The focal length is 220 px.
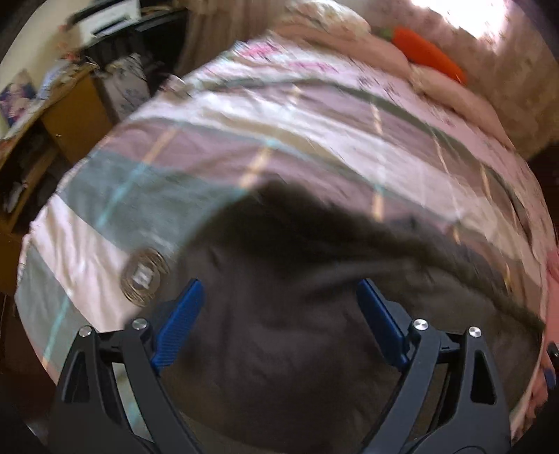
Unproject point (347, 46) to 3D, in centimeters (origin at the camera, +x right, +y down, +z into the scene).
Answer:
(29.4, -75.6, 65.3)

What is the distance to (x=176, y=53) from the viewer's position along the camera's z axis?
3.390 ft

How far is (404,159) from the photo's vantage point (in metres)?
0.393

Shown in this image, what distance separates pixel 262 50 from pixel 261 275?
82.2 centimetres

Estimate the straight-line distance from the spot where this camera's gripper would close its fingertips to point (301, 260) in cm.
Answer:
2.6

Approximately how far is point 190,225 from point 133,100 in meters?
1.295

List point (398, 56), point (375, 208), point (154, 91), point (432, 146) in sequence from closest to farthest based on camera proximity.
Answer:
point (375, 208) → point (432, 146) → point (398, 56) → point (154, 91)

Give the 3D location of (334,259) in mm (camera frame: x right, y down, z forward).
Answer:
(39, 26, 147)

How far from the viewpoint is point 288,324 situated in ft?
0.428

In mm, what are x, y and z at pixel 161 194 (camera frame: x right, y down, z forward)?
(-189, -46, 306)

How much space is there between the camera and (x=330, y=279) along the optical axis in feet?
0.461

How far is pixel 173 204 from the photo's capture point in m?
0.299

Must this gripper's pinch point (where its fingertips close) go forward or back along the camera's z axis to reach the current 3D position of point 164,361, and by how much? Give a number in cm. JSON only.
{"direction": "back", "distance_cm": 7.2}

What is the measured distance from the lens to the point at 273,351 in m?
0.120

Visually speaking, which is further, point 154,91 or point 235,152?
point 154,91

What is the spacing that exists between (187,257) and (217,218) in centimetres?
3.7

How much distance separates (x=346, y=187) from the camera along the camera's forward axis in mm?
333

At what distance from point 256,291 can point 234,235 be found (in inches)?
1.72

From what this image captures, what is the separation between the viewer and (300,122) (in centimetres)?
39.8

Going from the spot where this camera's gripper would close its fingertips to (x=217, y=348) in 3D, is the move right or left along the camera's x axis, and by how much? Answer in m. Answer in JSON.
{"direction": "left", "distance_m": 0.040}

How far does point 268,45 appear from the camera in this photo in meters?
0.645

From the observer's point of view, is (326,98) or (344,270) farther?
(326,98)

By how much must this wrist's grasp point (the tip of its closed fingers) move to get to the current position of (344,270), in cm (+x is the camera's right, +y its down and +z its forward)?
(4.6, -0.1, 1.1)

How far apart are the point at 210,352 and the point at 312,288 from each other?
82mm

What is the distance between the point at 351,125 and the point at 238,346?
45.3cm

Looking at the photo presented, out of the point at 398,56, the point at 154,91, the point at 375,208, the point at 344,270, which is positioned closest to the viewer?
the point at 344,270

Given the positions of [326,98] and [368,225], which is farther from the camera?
[326,98]
